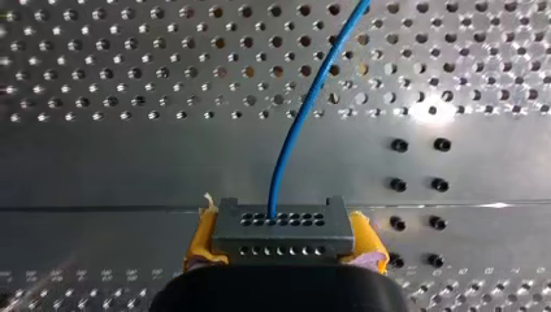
> How far away from the viewer does the perforated desk near x=98, y=72 sit? Measure in m.
Roughly 0.278m
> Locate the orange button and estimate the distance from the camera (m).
No orange button visible
> What's the depth of pixel x=246, y=143 in this frame? Measure in m.
Roughly 0.287m
